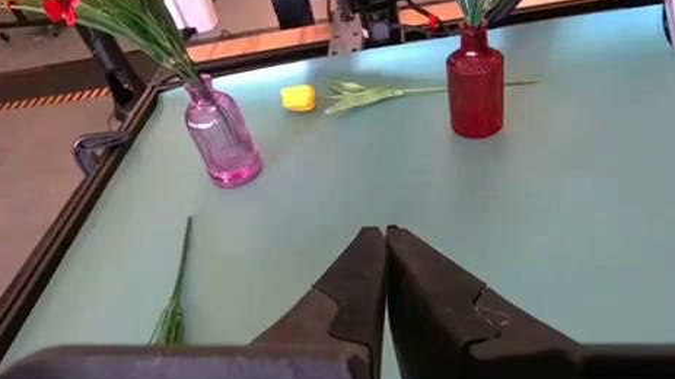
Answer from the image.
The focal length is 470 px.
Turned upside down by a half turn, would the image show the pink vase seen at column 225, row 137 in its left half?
no
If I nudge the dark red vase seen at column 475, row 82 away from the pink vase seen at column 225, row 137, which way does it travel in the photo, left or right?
right
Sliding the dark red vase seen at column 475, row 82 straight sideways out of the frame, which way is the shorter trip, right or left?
right
